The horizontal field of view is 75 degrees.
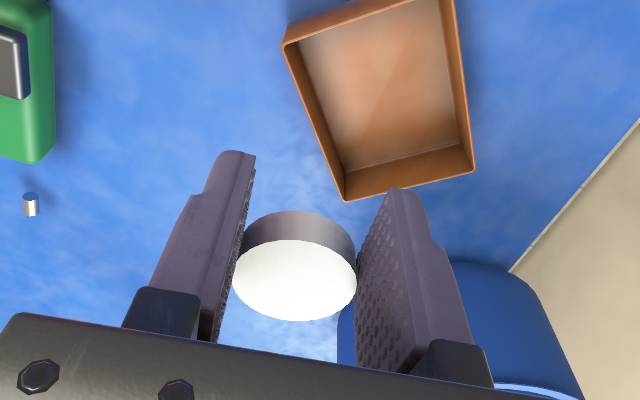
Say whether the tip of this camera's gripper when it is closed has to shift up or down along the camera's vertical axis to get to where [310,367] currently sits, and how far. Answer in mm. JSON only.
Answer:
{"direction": "down", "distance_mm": 21}

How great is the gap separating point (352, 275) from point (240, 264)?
3.5 centimetres

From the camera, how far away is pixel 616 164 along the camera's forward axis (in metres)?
1.317

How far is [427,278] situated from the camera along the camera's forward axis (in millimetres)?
95

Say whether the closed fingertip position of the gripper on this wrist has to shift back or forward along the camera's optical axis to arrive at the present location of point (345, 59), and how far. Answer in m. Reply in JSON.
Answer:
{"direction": "forward", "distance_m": 0.267}

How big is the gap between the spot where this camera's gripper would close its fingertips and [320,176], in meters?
0.362

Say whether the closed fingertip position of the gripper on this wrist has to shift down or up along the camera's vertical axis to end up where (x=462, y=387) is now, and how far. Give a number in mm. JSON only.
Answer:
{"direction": "down", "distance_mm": 26}

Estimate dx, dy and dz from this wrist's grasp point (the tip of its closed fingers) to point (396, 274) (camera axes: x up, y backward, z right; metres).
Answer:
(-0.013, 0.030, 0.022)

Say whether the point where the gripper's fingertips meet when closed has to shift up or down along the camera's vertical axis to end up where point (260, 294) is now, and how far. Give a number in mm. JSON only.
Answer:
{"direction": "down", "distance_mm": 25}

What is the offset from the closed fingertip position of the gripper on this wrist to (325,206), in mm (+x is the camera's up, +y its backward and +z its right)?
(-3, -389, 10)

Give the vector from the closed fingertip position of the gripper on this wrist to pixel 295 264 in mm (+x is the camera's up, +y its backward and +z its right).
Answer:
(-14, 6, -4)

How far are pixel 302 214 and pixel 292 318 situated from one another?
40 millimetres

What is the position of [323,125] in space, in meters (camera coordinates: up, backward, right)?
(0.077, -0.430, 0.004)

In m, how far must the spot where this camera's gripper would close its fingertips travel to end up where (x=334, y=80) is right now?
0.307

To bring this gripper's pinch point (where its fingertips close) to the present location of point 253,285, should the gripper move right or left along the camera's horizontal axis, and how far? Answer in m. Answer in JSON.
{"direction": "left", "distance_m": 0.018}

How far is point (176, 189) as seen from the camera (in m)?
0.510

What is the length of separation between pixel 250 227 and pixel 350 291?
1.50 inches

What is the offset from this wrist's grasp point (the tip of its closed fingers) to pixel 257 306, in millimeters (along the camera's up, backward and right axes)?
(-31, -9, -18)

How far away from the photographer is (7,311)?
687 millimetres

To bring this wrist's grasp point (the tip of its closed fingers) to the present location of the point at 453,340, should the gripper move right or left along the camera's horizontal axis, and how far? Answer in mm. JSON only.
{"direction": "right", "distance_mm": 30}
